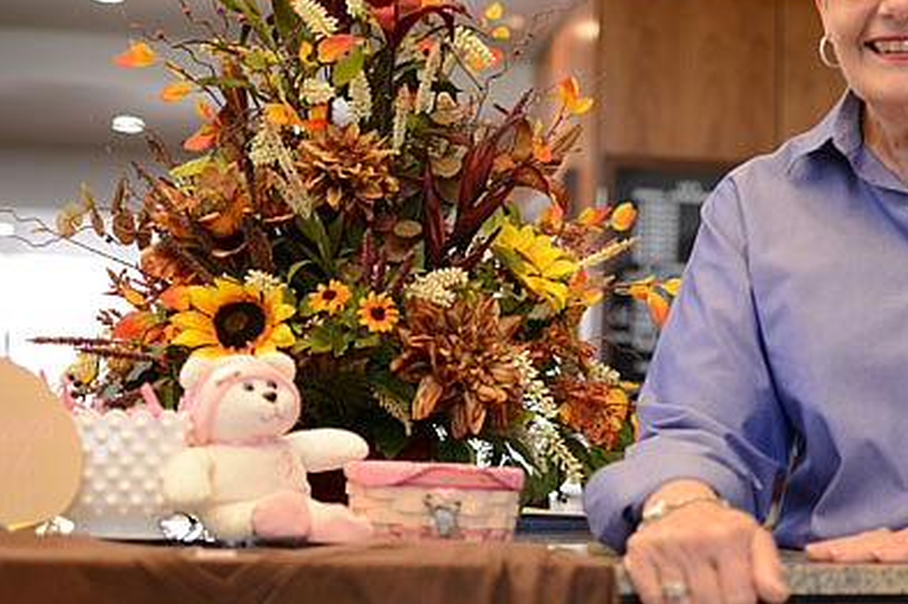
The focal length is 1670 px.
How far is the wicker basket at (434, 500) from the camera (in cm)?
121.8
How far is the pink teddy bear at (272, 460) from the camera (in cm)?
119.3
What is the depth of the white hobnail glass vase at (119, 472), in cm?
120.3
